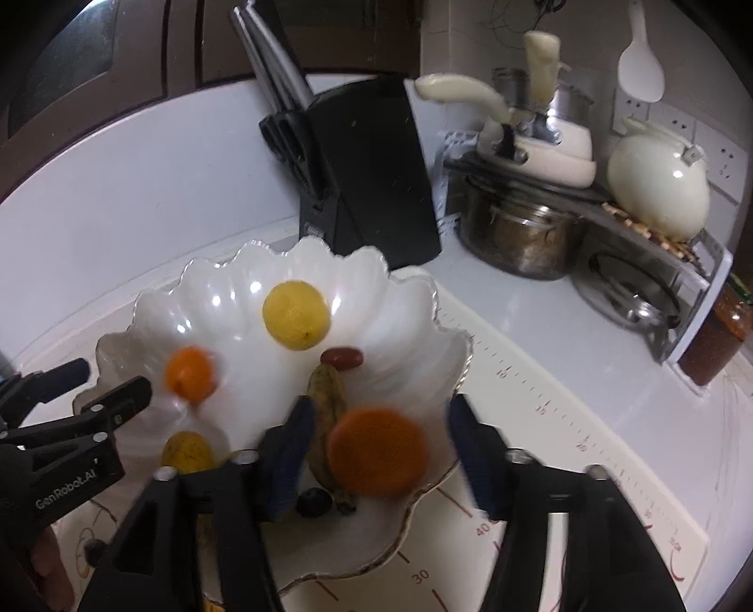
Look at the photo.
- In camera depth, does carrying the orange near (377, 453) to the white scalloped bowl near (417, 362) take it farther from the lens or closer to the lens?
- Farther
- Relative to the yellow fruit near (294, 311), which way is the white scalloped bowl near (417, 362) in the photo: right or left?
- Right
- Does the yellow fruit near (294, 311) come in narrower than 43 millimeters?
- No
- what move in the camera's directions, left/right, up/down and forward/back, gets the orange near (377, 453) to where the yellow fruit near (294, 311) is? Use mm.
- 64 millimeters to the left / 73 millimeters up / 83 millimeters forward
